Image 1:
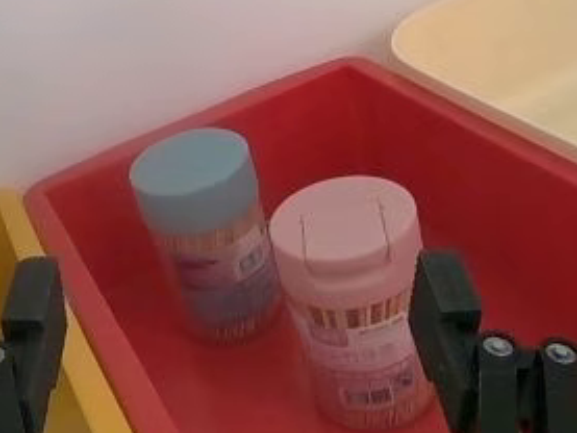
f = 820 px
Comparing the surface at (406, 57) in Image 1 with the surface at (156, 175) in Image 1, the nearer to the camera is the surface at (156, 175) in Image 1.
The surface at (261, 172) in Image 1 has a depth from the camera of 16 inches.
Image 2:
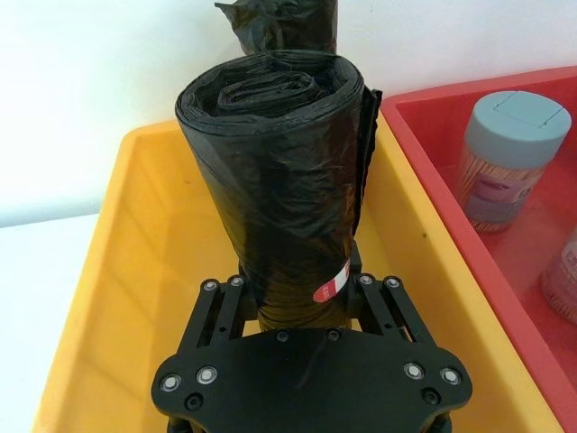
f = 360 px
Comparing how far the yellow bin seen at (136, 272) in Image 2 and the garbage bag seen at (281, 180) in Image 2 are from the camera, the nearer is the garbage bag.
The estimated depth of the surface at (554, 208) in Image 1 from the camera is 13 inches.
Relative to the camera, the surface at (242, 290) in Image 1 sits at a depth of 14 inches.
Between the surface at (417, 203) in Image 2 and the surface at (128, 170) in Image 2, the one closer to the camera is the surface at (417, 203) in Image 2.
